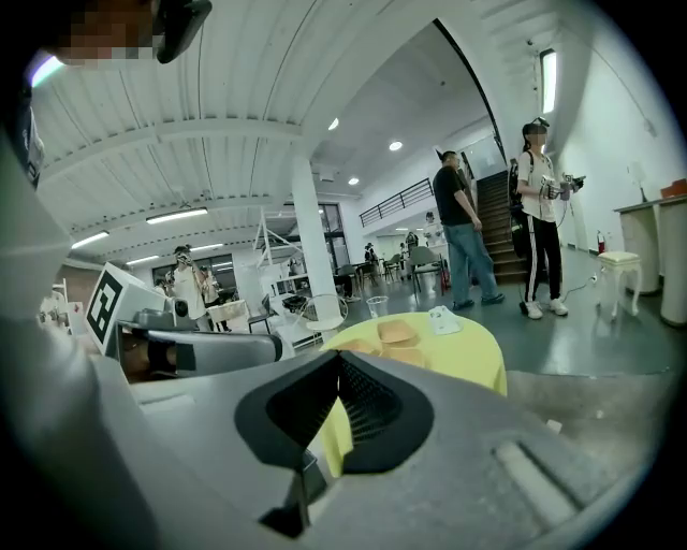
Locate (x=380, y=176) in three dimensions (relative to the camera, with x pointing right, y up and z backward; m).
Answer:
(2.015, 4.758, -7.338)

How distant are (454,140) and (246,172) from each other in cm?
709.8

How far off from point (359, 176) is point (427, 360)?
28.063 ft

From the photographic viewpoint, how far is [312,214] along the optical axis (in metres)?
2.043

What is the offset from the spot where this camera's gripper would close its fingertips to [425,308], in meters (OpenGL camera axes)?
(1.163, -0.453, -1.915)

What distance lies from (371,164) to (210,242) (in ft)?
23.749

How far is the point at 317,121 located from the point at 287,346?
2.975 meters

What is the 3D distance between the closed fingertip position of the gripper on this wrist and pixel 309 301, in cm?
205.3

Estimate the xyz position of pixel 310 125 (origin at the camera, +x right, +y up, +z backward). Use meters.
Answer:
(-0.338, 1.673, -1.465)

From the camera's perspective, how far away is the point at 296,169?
1990mm

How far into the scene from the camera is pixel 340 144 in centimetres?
507.2

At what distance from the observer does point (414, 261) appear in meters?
2.294

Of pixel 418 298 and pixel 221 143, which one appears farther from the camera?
pixel 418 298

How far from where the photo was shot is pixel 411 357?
1.256 ft

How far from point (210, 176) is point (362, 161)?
6210 millimetres

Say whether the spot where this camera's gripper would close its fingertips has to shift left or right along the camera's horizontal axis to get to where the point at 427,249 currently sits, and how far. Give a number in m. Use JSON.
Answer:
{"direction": "right", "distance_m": 1.256}

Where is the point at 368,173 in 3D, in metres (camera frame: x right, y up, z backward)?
(1.382, 4.779, -7.141)

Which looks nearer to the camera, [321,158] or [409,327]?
[409,327]

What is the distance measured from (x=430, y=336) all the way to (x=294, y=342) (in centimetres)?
193.5

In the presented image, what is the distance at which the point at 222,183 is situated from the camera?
2272 mm

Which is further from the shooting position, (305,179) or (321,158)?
(321,158)

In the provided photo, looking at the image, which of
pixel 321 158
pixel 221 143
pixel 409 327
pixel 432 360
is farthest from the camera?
pixel 321 158

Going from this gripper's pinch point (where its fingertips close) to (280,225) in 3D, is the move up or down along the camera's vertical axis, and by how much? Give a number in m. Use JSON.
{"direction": "up", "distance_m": 0.760}

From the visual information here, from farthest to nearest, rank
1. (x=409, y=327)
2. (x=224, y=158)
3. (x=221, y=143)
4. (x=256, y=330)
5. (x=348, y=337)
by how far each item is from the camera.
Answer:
1. (x=256, y=330)
2. (x=224, y=158)
3. (x=221, y=143)
4. (x=348, y=337)
5. (x=409, y=327)

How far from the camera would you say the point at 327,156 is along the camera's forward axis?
5.635m

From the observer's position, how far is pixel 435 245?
258.2cm

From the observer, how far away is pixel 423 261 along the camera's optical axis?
2.197 metres
